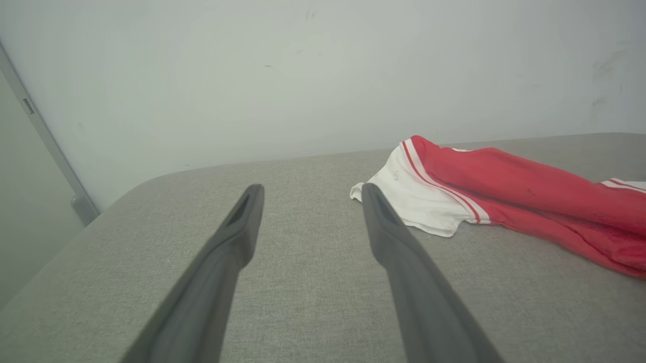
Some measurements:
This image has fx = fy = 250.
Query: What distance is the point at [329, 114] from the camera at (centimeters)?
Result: 63 cm.
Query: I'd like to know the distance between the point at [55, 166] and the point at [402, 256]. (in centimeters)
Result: 93 cm.
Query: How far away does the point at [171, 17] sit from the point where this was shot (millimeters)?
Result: 516 mm.
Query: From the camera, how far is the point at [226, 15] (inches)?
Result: 20 in.
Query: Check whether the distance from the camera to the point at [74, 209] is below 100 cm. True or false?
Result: True.
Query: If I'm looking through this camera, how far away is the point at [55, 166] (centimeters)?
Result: 64 cm.
